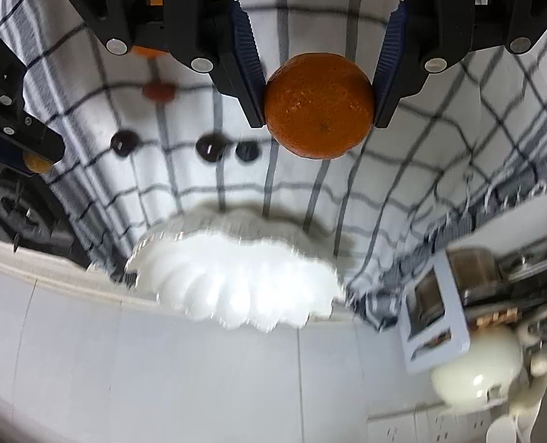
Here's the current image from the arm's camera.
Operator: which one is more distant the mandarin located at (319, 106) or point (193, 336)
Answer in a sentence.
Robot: Point (193, 336) is deeper.
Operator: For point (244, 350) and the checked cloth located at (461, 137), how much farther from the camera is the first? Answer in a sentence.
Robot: It's 0.252m deeper.
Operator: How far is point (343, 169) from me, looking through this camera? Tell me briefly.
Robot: Depth: 0.281m.
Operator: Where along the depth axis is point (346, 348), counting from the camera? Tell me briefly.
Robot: 0.484m from the camera.
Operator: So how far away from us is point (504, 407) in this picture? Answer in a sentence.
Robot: I'd say 0.368m.
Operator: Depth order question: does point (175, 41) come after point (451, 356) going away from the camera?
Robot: No
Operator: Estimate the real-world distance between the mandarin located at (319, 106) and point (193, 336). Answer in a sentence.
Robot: That's roughly 0.493m.
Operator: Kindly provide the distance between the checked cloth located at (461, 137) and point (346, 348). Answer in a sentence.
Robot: It comes to 0.404m.
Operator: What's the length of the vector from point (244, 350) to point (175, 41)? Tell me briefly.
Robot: Roughly 0.497m in a straight line.
